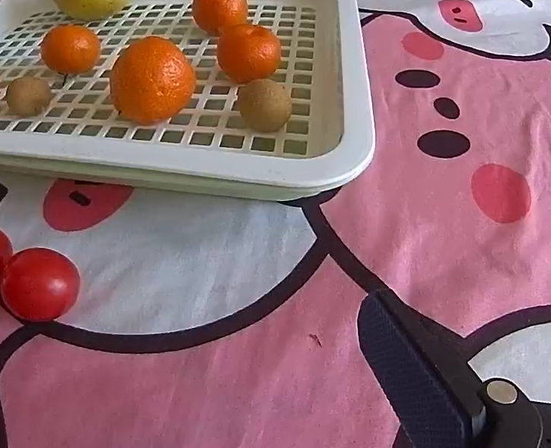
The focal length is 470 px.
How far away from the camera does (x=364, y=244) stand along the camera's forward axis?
199 millimetres

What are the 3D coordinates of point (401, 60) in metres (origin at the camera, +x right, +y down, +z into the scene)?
(0.093, -0.109, 0.304)

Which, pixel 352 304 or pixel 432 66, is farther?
pixel 432 66

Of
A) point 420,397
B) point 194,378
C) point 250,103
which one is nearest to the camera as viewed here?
point 420,397

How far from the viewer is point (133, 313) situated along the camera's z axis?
0.173m

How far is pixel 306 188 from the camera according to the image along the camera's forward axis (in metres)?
0.175

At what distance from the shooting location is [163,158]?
179 mm

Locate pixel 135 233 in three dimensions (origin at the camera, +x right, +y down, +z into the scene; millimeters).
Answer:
(-62, 5, 201)

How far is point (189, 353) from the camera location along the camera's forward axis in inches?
6.46

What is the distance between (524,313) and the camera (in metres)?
0.174

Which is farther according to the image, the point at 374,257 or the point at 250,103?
the point at 250,103

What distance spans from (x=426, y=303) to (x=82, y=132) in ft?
0.627

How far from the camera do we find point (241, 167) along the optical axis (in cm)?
17.7

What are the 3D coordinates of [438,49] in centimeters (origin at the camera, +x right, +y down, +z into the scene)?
(12.8, -12.3, 31.7)

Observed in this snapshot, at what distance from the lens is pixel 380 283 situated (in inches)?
7.28

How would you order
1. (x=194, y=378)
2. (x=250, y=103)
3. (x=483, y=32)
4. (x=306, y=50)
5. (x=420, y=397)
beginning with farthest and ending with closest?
(x=483, y=32)
(x=306, y=50)
(x=250, y=103)
(x=194, y=378)
(x=420, y=397)

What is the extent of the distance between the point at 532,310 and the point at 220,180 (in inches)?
5.65

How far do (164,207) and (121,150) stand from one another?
0.041m

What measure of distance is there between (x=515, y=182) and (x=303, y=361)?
0.149 m

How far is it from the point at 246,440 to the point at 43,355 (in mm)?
83

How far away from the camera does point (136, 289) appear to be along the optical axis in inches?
7.11

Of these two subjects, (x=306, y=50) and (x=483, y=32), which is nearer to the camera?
(x=306, y=50)
